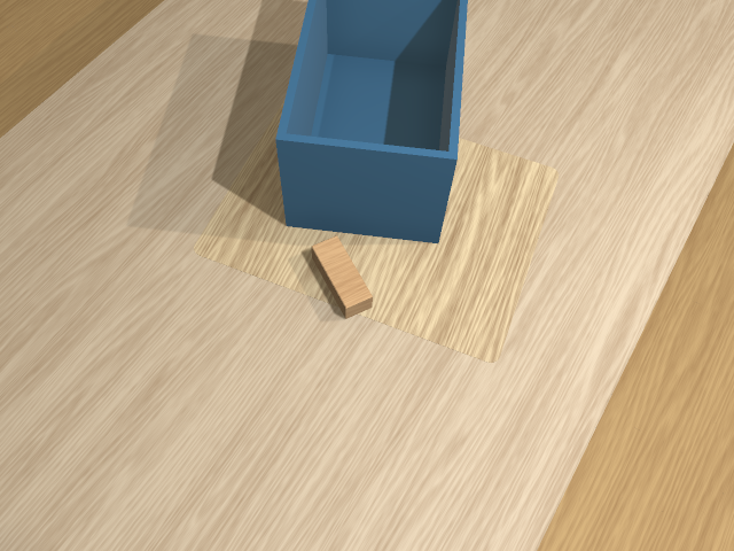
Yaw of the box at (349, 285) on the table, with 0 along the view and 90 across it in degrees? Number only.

30

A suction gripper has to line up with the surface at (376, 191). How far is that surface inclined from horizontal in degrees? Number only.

90

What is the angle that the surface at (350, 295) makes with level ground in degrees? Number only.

0

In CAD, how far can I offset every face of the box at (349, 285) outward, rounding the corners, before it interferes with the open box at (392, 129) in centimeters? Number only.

1.9

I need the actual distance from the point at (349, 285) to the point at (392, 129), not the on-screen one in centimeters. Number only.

22.1

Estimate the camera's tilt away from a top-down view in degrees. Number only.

30

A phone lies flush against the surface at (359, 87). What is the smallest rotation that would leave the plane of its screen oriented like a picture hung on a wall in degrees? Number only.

90

